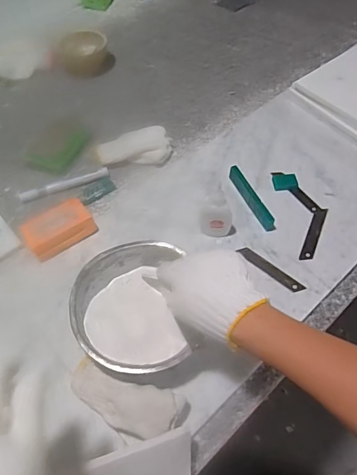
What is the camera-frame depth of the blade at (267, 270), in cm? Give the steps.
Opposite edges: (239, 248), (301, 291)
Physical size across the view ≈ 10.2 cm
Apparent size = √((301 − 239)² + (291 − 248)²) = 75 px
Focal length ≈ 410 px
Depth = focal length × physical size ÷ apparent size = 410 × 10.2 ÷ 75 = 55.8 cm
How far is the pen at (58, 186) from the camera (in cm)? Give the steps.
Opposite edges: (19, 199), (109, 171)
Physical size across the view ≈ 15.0 cm
Apparent size = √((109 − 19)² + (199 − 171)²) = 94 px
Depth = focal length × physical size ÷ apparent size = 410 × 15.0 ÷ 94 = 65.4 cm
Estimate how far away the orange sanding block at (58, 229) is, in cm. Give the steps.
Opposite edges: (26, 246), (89, 211)
Physical size across the view ≈ 10.2 cm
Apparent size = √((89 − 26)² + (246 − 211)²) = 72 px
Depth = focal length × physical size ÷ apparent size = 410 × 10.2 ÷ 72 = 58.1 cm
